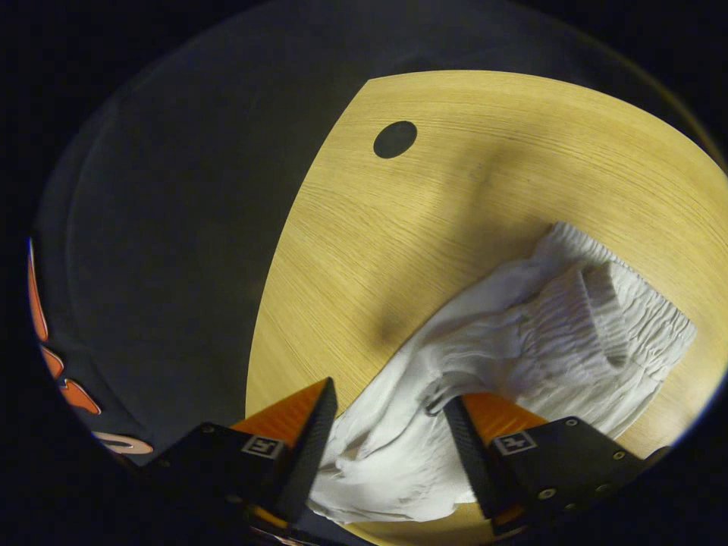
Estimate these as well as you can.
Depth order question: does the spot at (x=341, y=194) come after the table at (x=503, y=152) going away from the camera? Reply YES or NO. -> YES
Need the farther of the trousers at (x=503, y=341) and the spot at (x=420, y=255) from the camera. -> The spot at (x=420, y=255)
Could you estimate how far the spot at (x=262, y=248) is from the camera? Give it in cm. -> About 34.7 centimetres
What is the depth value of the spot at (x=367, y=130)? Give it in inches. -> About 10.4 inches
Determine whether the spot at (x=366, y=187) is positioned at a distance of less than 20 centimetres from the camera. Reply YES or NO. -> NO
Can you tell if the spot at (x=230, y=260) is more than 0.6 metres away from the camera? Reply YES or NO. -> NO
